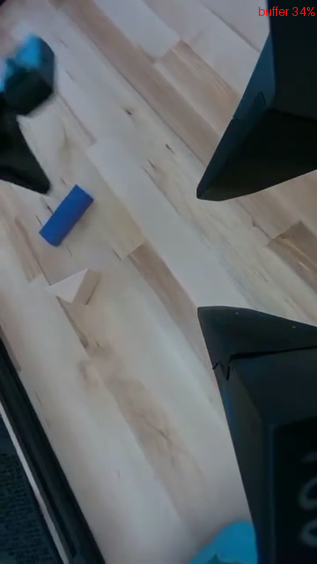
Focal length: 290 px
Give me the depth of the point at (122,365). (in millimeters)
310
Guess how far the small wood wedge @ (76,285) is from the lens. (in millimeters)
307
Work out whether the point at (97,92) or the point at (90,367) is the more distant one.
point at (97,92)
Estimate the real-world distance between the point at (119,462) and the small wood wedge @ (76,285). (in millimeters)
191
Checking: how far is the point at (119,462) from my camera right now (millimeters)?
297
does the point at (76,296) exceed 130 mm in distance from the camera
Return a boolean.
True
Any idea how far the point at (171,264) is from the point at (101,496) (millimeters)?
256
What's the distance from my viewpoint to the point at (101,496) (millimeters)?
298
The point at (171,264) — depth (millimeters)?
308
